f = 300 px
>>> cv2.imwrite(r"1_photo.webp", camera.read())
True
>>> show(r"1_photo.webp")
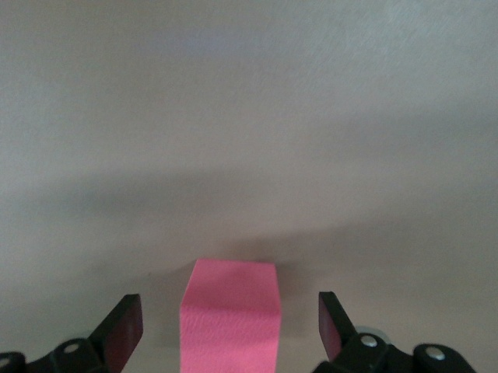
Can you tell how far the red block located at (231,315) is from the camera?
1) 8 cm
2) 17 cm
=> 2
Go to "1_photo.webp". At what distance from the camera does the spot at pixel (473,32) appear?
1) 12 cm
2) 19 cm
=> 2
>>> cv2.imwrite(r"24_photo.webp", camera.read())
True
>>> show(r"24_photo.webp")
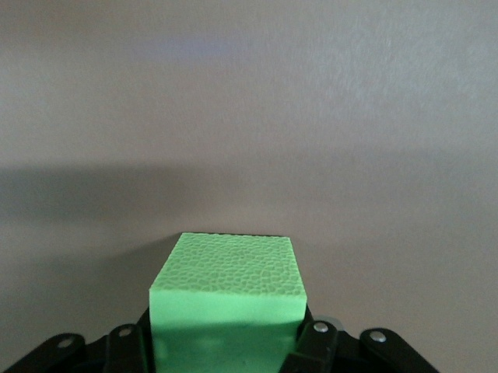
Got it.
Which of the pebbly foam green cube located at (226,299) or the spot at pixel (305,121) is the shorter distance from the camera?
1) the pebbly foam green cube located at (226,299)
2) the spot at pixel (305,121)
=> 1
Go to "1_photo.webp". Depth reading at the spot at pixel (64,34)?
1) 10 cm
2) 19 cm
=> 2
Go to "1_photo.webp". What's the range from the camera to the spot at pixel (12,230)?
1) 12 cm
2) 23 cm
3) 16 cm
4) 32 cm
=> 2
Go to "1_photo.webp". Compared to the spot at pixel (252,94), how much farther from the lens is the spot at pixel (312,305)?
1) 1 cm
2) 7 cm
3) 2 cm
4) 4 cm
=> 4
